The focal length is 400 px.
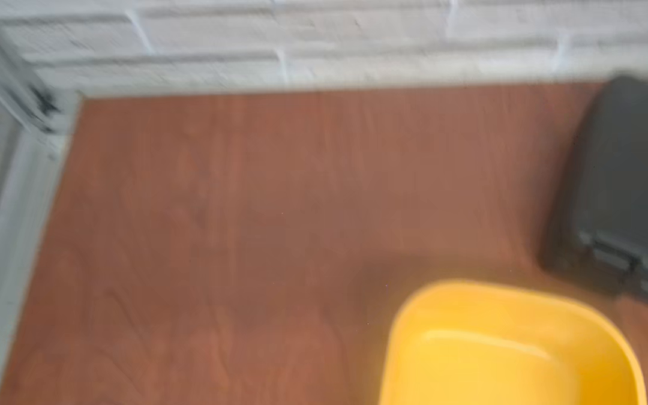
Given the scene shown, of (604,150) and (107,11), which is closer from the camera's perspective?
(604,150)

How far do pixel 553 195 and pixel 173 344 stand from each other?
387mm

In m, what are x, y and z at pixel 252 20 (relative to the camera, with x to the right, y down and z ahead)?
(-0.072, -0.173, 0.467)

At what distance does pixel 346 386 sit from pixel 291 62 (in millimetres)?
348

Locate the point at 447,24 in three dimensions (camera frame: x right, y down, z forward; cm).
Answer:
(13.5, -17.5, 46.3)

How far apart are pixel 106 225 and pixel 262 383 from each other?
22.8 centimetres

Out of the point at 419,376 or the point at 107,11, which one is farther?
the point at 107,11

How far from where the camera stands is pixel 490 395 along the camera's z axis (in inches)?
11.53

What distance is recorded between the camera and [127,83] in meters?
0.53

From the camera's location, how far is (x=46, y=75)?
0.52m

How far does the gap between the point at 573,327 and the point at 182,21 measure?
1.523 ft

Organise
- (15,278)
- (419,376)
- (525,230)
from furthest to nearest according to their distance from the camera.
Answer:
1. (15,278)
2. (525,230)
3. (419,376)

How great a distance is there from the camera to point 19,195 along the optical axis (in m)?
0.43

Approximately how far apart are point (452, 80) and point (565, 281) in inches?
10.15

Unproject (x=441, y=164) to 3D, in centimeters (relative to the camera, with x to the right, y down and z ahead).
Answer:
(12.6, -3.4, 42.9)

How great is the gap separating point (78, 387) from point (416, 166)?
0.37 metres

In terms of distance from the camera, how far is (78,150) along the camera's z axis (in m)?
0.48

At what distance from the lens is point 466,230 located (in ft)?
1.25

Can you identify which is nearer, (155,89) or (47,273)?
(47,273)

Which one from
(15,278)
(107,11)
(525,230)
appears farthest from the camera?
(107,11)

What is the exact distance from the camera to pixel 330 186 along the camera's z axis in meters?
0.43

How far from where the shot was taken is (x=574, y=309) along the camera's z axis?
0.905ft

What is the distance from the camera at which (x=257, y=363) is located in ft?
1.10
